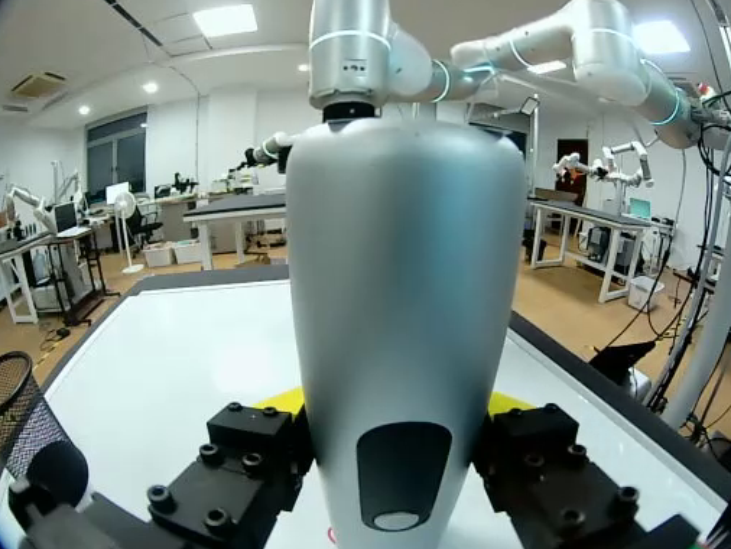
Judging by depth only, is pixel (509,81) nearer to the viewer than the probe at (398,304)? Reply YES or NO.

NO

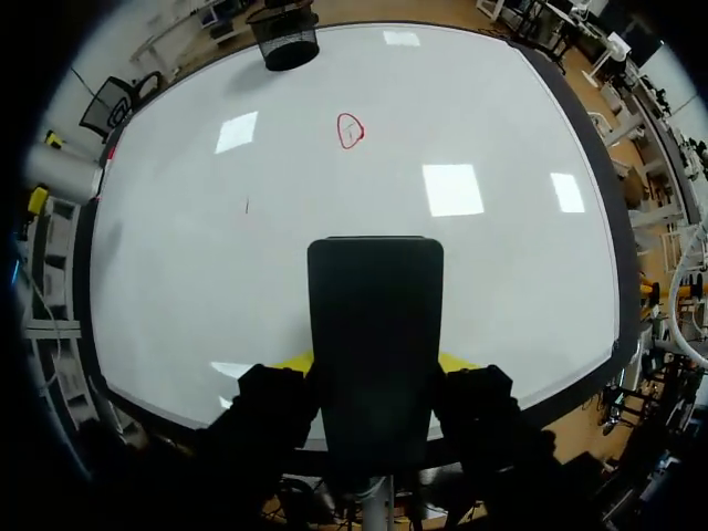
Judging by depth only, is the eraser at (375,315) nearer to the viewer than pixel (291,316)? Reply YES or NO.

YES

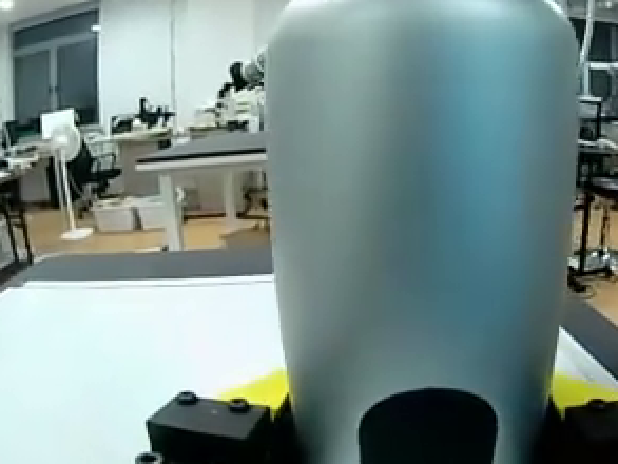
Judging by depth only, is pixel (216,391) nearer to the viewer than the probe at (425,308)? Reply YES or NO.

NO

